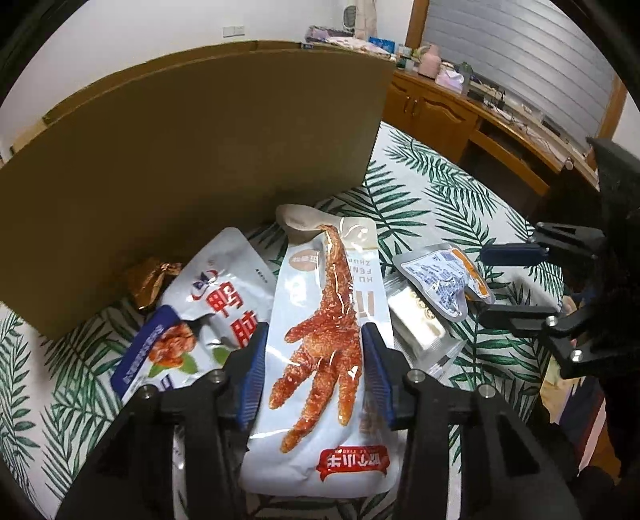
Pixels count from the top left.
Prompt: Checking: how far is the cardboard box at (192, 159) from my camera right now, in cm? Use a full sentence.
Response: The z-distance from the camera to the cardboard box at (192, 159) is 10.2 centimetres.

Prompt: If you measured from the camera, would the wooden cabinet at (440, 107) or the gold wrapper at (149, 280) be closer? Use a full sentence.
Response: Comparing how far the wooden cabinet at (440, 107) and the gold wrapper at (149, 280) are from the camera, the nearer is the gold wrapper.

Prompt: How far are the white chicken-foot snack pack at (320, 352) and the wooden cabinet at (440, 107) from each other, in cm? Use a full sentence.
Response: The straight-line distance between the white chicken-foot snack pack at (320, 352) and the wooden cabinet at (440, 107) is 140.3 centimetres.

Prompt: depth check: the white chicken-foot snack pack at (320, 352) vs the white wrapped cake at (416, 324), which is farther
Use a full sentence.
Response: Comparing how far the white chicken-foot snack pack at (320, 352) and the white wrapped cake at (416, 324) are from the camera, the farther is the white wrapped cake.

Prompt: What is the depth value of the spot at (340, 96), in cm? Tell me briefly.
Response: The spot at (340, 96) is at a depth of 12.6 centimetres.

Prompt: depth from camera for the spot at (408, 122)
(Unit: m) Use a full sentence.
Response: From the viewpoint of this photo, the spot at (408, 122) is 1.210 metres away.

